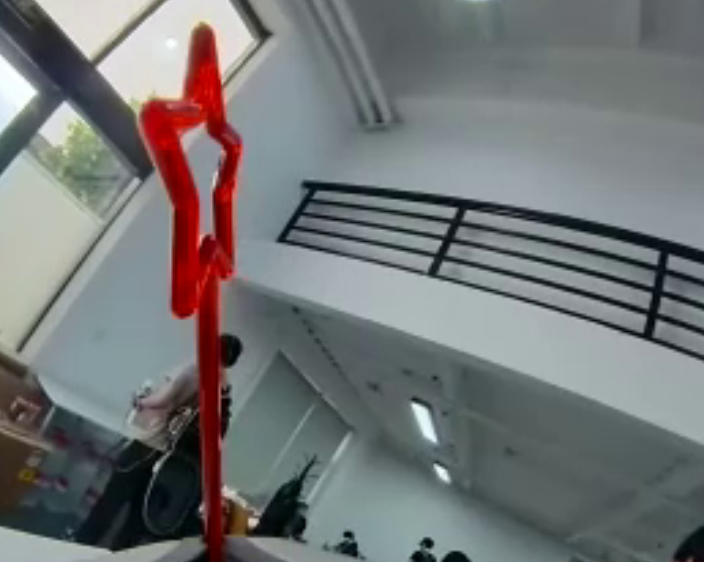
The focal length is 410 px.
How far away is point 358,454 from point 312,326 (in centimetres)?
300.7

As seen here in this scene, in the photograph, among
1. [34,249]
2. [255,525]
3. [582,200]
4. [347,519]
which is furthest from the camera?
[347,519]

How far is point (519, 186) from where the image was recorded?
3.501 metres

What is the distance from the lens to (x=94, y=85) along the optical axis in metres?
2.464

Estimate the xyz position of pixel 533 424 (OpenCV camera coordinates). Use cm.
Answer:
(172.1, 125.1, 377.9)

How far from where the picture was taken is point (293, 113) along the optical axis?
397.6cm

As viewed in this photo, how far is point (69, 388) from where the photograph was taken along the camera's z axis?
2.404 meters

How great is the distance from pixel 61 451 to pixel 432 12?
17.345 ft

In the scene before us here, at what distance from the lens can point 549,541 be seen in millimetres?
5312

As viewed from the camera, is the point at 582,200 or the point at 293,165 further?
the point at 293,165

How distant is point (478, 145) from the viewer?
3924 millimetres

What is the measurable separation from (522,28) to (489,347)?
11.042 feet

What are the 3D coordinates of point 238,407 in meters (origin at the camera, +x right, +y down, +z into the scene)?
(-1.167, 1.367, 4.183)

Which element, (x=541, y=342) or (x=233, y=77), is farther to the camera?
(x=233, y=77)

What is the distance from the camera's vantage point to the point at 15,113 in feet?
6.748

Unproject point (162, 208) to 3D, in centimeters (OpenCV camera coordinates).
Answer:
(-140.4, -59.1, 292.0)

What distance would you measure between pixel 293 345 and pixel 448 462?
2812mm

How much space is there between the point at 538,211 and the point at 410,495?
4.640 metres

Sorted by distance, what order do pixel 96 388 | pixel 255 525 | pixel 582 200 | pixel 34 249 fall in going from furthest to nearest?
pixel 255 525 → pixel 582 200 → pixel 96 388 → pixel 34 249

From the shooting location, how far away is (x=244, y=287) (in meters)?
3.787

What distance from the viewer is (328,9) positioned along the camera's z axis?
3.590 metres

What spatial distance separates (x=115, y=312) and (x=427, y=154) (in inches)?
124.26
